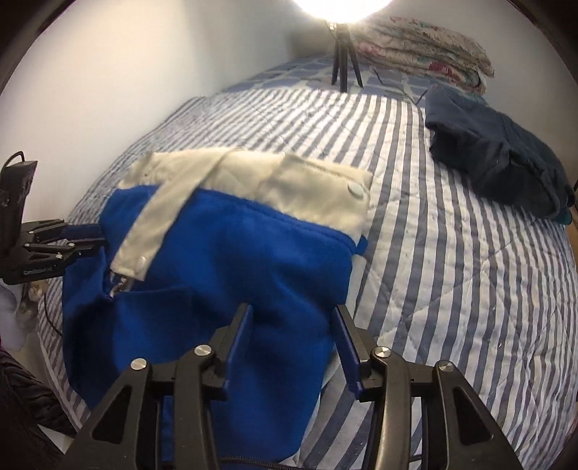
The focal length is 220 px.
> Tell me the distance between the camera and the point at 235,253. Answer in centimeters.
about 14.3 cm
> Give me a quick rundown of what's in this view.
A blue cloth item with a cream band along its top edge lies on a striped quilted bedspread, with black gripper fingers in the foreground and another black robotic gripper at the left edge. A folded dark navy cloth sits at the upper right. In the back there's a lit lamp on black tripod legs and a stack of folded patterned bedding.
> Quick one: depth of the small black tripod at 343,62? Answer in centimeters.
about 40.6 cm
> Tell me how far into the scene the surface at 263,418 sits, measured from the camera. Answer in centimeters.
about 9.4 cm
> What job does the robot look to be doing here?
It looks to be handling a piece of cloth on a bed, probably to fold it or lay it out.
